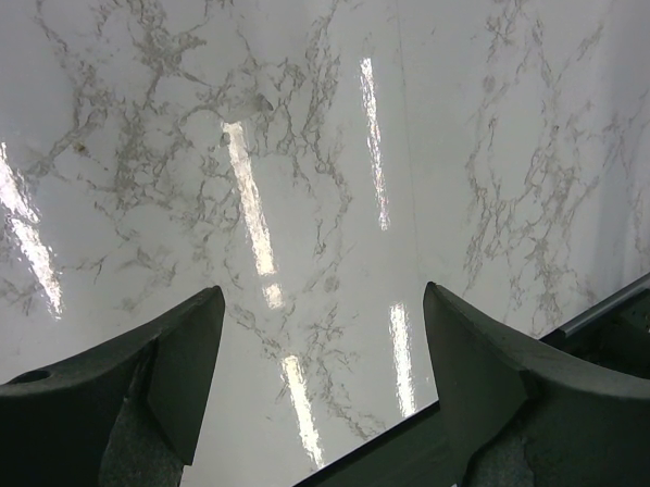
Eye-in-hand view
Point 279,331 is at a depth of 30.0 cm.
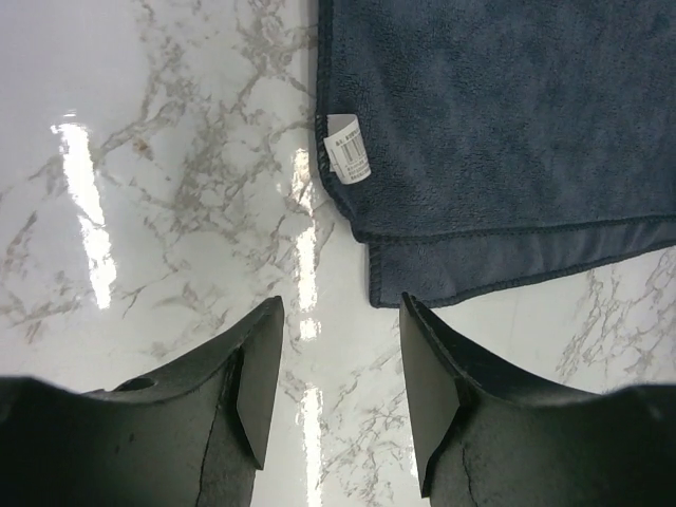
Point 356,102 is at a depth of 17.4 cm.
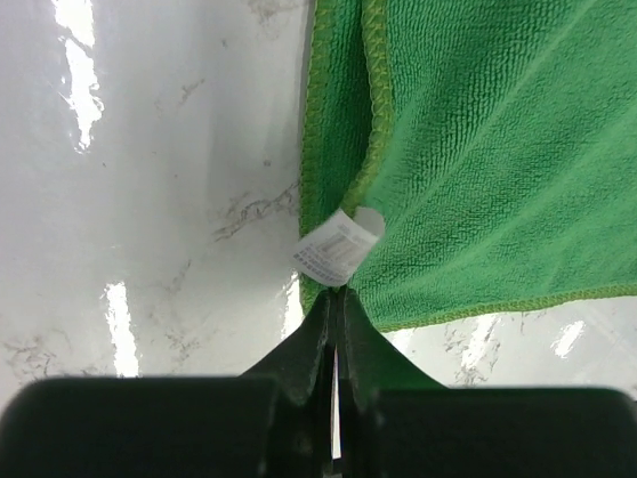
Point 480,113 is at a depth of 12.2 cm.
